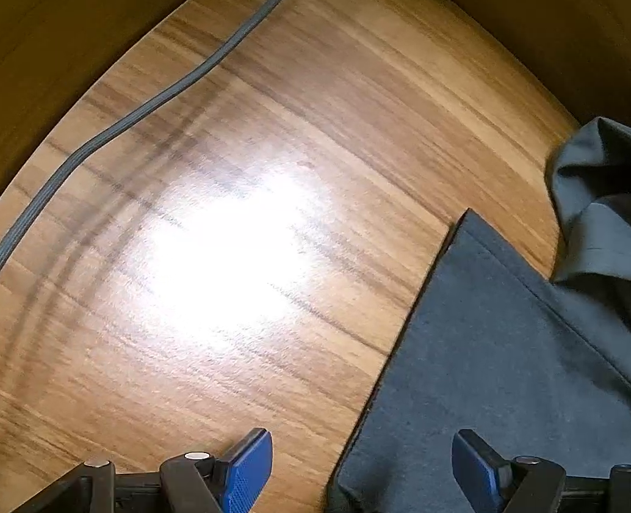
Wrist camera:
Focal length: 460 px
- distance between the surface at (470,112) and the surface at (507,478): 0.224 m
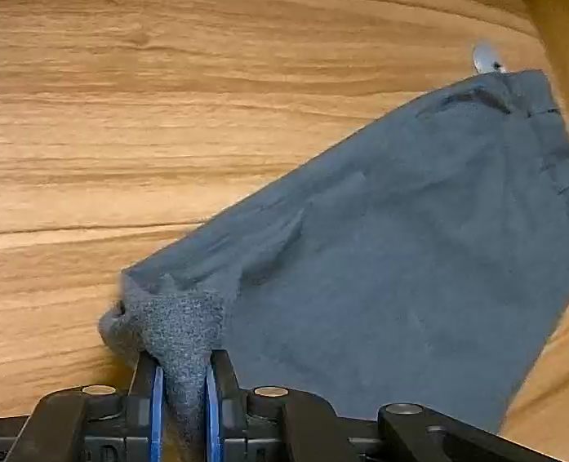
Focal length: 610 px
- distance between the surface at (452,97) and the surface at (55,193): 0.315 m
